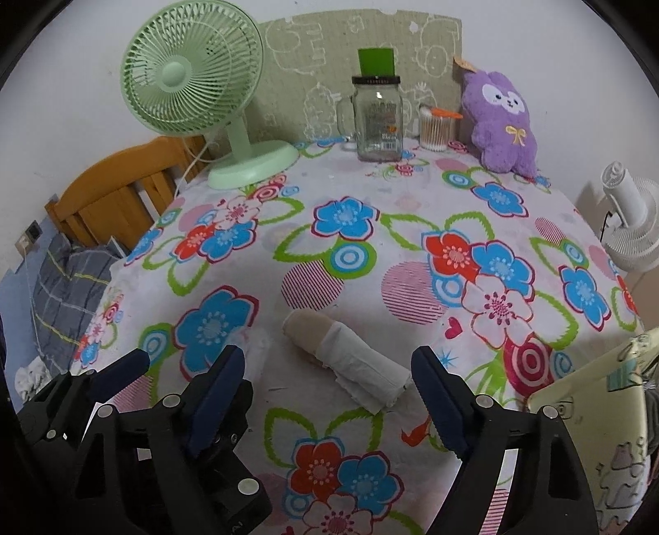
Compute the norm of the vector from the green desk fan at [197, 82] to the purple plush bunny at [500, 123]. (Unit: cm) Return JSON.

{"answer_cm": 44.0}

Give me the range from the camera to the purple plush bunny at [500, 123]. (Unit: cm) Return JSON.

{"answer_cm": 27.6}

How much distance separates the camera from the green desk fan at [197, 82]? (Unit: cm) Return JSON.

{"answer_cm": 20.2}

